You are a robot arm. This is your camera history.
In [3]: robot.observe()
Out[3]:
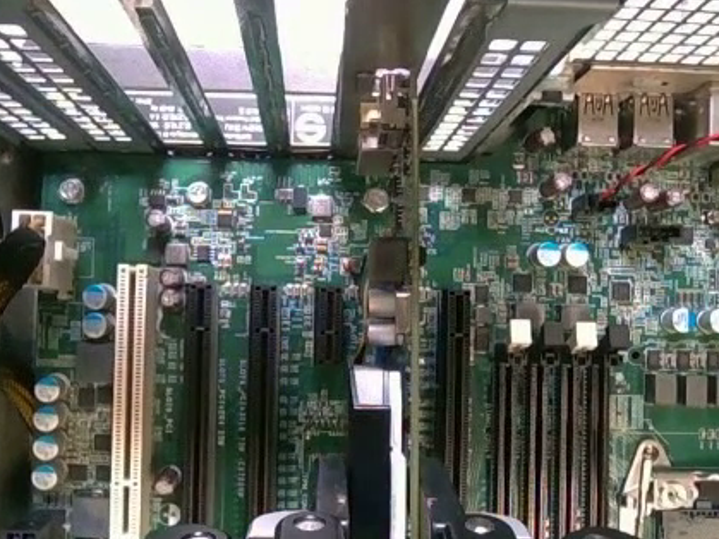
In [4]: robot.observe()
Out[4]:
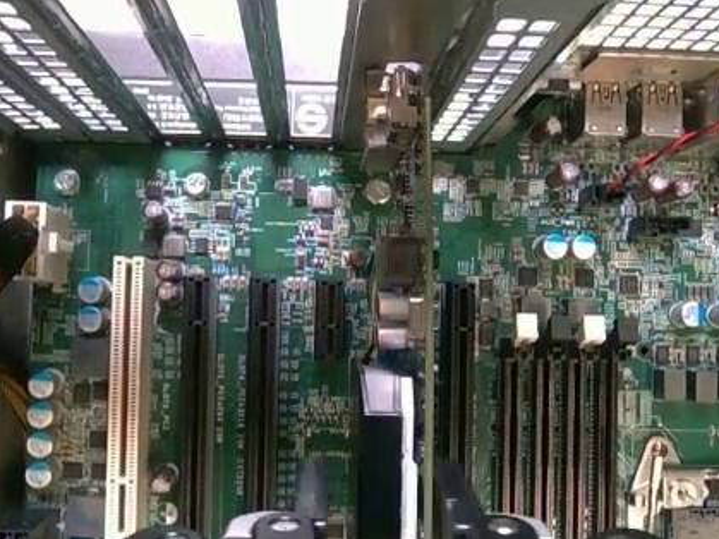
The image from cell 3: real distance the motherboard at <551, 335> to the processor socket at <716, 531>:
8.9 cm
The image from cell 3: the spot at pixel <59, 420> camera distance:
20.5 cm
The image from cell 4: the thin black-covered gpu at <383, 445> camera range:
13.8 cm
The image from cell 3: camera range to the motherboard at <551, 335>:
21.1 cm
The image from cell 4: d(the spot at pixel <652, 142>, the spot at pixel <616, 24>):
5.4 cm
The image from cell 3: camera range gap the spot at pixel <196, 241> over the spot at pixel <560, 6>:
10.0 cm
